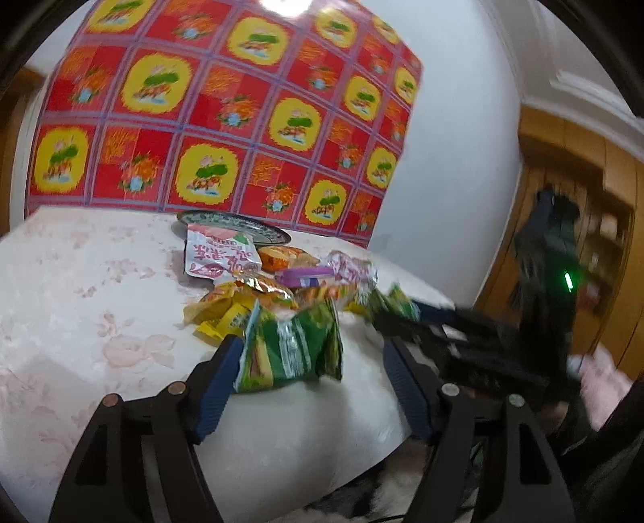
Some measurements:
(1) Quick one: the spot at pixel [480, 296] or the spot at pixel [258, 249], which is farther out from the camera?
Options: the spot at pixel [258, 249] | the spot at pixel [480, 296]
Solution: the spot at pixel [480, 296]
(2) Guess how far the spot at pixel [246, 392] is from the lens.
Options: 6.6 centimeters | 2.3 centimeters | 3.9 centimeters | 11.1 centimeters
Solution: 11.1 centimeters
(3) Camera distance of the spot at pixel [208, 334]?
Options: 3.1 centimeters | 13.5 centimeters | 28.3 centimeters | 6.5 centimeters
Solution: 13.5 centimeters
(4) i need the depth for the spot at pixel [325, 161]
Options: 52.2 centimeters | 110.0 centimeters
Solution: 52.2 centimeters
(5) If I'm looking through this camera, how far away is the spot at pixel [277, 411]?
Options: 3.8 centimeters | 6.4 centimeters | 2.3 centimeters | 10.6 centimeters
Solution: 10.6 centimeters
